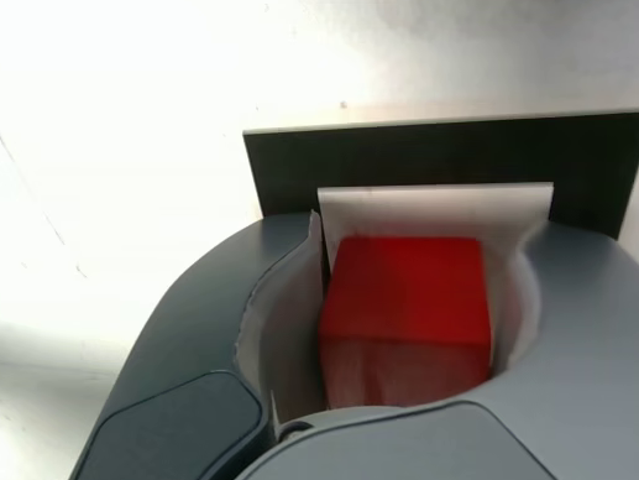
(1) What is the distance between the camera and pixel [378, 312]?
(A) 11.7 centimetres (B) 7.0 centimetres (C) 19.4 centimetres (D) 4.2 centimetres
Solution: (A) 11.7 centimetres
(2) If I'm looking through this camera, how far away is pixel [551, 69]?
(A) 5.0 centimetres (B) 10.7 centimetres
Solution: (B) 10.7 centimetres
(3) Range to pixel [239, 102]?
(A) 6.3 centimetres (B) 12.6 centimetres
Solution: (B) 12.6 centimetres
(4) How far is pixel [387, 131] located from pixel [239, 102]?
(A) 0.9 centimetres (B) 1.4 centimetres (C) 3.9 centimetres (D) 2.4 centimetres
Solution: (C) 3.9 centimetres
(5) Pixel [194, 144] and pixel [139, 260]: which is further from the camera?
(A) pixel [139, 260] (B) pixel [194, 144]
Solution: (A) pixel [139, 260]
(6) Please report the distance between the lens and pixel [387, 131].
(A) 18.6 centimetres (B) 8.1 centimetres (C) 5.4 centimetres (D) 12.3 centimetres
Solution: (D) 12.3 centimetres
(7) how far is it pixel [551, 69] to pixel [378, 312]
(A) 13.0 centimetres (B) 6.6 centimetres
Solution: (B) 6.6 centimetres
